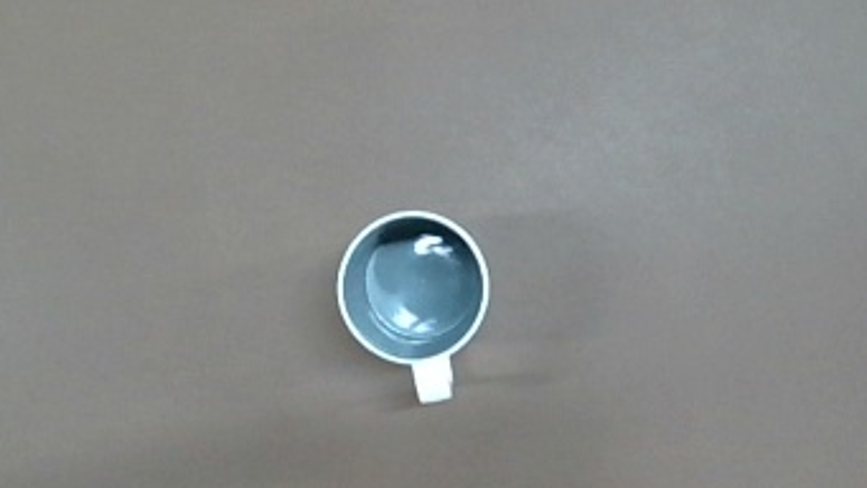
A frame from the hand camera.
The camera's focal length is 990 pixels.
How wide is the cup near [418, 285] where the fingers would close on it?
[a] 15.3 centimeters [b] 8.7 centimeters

b

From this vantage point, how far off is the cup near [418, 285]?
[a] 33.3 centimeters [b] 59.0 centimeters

b

